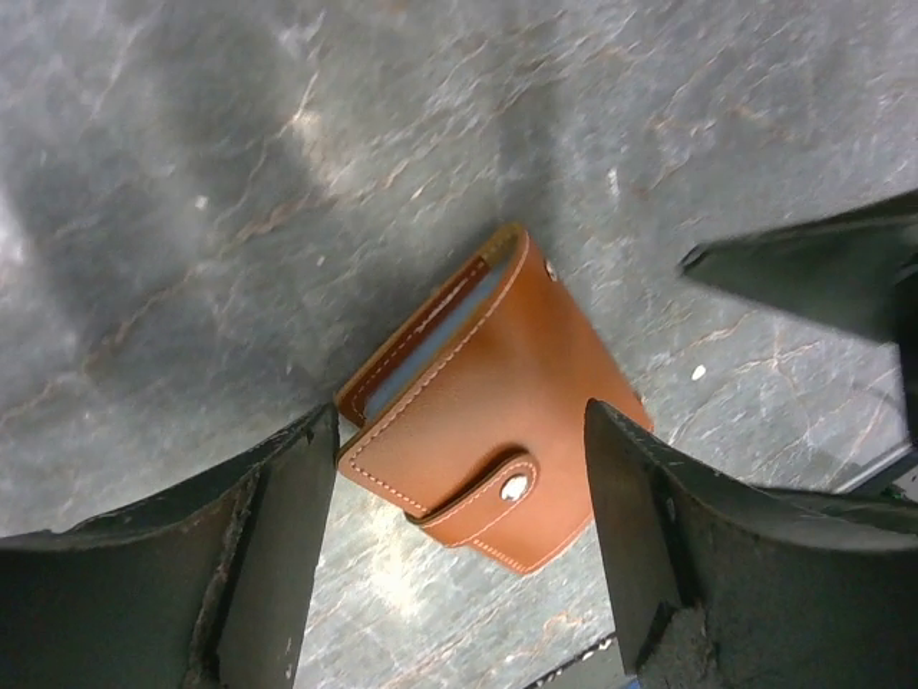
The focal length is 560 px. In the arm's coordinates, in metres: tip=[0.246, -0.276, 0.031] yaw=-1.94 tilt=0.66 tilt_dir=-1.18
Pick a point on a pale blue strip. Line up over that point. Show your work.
Pale blue strip: pixel (436, 339)
Where the gripper would land: (455, 416)
Gap right in the picture ≈ -0.001 m
Gap up in the picture ≈ 0.019 m
Picture right, in the arm's axes = (cos(yaw), sin(yaw)) = (cos(-1.94), sin(-1.94)) = (-0.361, -0.933)
Picture up, in the arm's axes = (-sin(yaw), cos(yaw)) = (0.933, -0.361)
Move = gap right × picture right + gap up × picture up = -0.001 × (-0.361, -0.933) + 0.019 × (0.933, -0.361) = (0.018, -0.006) m
Goal = tip + move = (0.246, -0.276) + (0.018, -0.006) = (0.264, -0.282) m
Distance to move = √(0.018² + (-0.006)²) = 0.019 m
Lined up before the move (within 0.02 m)? 0.019 < 0.02, so yes
